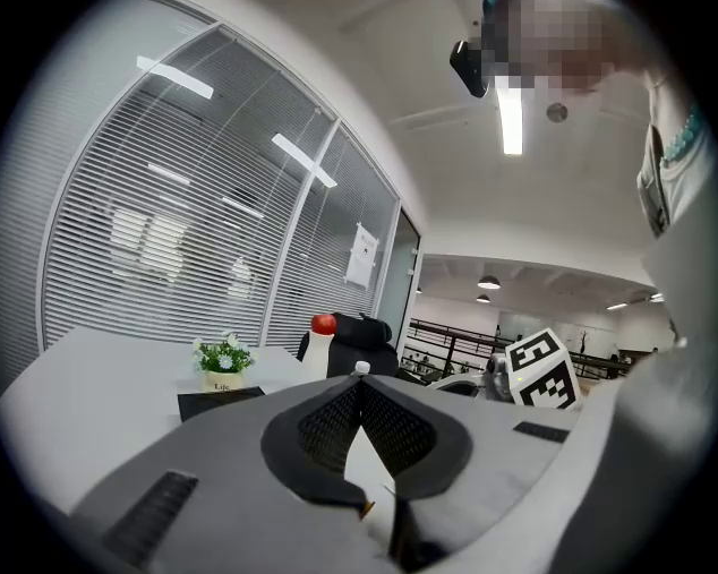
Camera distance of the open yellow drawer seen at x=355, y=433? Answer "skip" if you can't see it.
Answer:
skip
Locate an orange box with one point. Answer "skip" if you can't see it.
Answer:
skip
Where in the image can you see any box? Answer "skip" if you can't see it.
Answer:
x=219, y=400
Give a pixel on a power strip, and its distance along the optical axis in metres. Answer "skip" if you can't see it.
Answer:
skip
